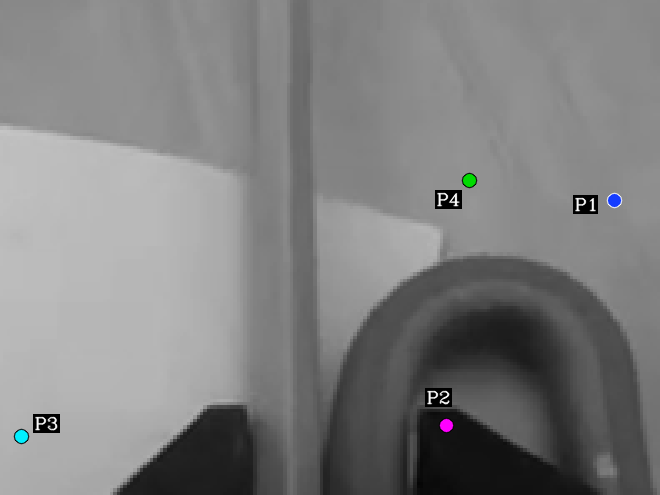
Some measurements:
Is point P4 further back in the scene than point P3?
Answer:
yes
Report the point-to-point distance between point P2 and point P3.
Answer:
~45mm
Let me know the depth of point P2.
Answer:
~101mm
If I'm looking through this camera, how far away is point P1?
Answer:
~134mm
